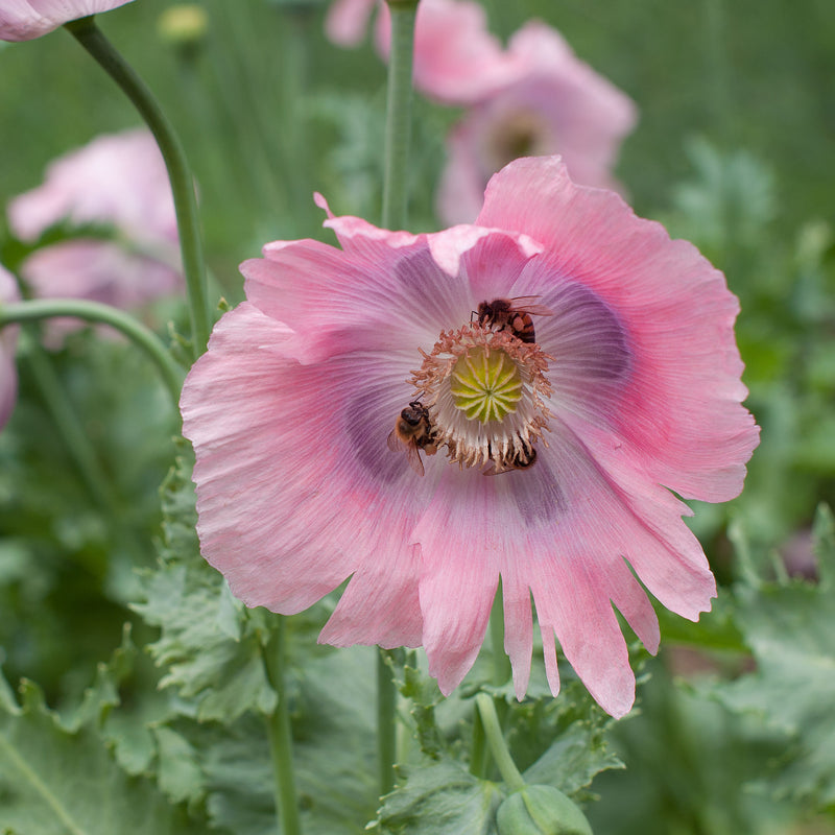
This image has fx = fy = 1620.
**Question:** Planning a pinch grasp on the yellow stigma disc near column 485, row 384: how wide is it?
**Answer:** 0.5 inches

